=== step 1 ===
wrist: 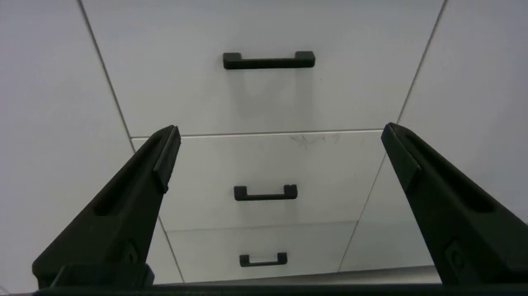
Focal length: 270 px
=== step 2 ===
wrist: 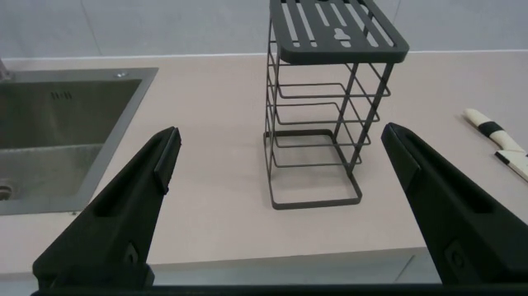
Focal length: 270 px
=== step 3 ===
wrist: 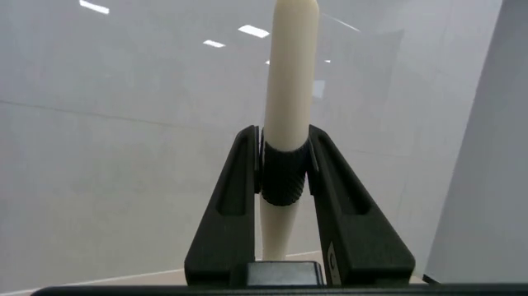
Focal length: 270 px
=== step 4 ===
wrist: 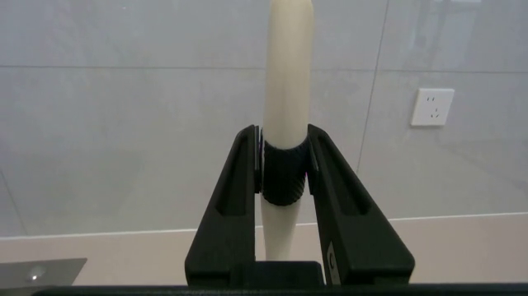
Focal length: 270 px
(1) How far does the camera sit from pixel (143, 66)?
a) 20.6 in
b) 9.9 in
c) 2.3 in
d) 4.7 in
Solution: a
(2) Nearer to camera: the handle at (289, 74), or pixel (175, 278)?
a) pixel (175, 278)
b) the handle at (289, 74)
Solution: b
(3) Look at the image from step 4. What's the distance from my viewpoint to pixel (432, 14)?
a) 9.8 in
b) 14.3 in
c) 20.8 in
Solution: c
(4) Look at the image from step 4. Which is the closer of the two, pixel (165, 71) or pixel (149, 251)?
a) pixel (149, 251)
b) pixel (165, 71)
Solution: b
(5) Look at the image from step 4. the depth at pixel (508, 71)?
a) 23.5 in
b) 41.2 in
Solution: a
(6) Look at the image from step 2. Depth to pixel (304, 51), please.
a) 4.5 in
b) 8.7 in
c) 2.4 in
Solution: b
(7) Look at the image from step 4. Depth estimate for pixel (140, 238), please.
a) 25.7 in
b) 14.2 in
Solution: a
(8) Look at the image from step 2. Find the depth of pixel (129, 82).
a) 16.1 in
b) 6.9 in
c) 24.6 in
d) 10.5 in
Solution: c
